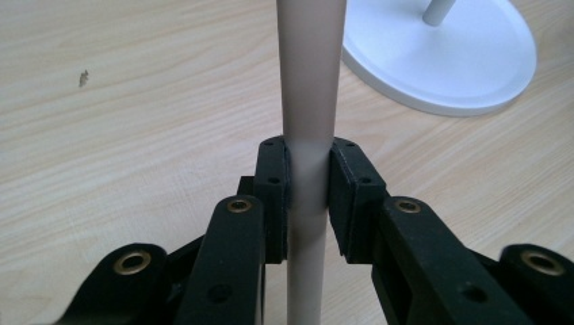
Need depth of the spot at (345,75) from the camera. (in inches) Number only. 10.0
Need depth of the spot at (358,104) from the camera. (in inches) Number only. 9.6
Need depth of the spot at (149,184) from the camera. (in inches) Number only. 7.6
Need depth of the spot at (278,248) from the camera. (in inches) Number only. 3.3
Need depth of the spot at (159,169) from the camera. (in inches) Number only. 7.8
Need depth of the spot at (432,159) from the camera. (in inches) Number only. 9.0
